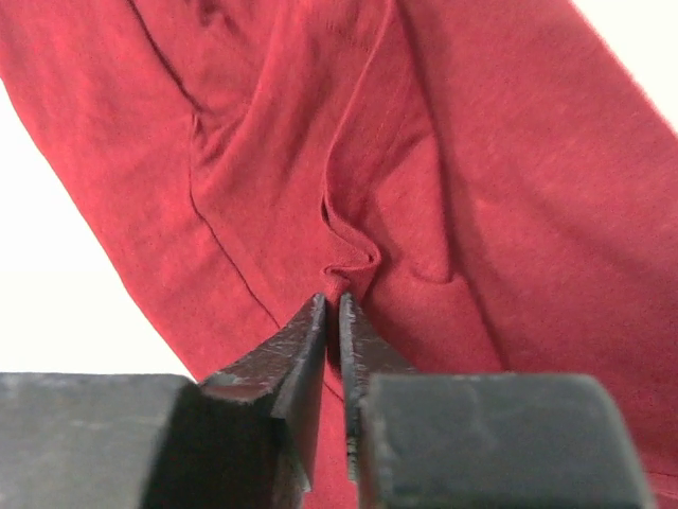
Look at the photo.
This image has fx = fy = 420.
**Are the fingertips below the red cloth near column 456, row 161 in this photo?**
yes

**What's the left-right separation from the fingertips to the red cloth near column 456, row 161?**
4.5 cm right

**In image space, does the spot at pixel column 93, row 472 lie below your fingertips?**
yes

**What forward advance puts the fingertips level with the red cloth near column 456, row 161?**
4.3 cm

